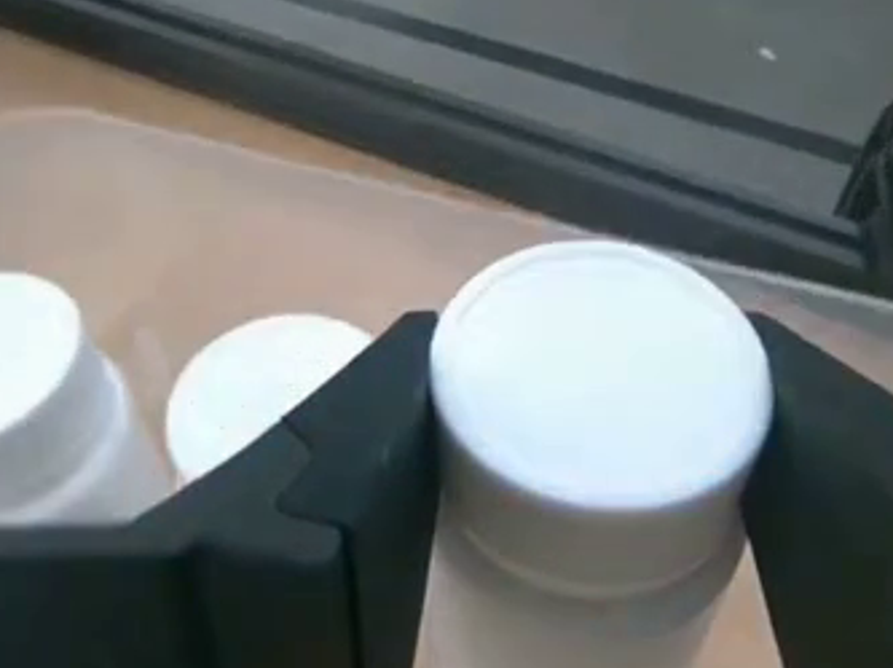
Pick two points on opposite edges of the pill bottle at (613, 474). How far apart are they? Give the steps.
Real size ≈ 2.9 cm
Edge pixels: (443, 471), (744, 477)
Apparent size = √((744 − 443)² + (477 − 471)²) = 301 px
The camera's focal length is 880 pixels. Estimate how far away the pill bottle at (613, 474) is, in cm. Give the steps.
Distance = focal length × real size / apparent size = 880 × 2.9 / 301 = 8.5 cm
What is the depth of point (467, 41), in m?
1.88
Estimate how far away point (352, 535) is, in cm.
6.0
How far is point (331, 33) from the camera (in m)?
1.87
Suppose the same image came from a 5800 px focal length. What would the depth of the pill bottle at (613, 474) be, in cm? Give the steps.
Distance = focal length × real size / apparent size = 5800 × 2.9 / 301 = 55.9 cm
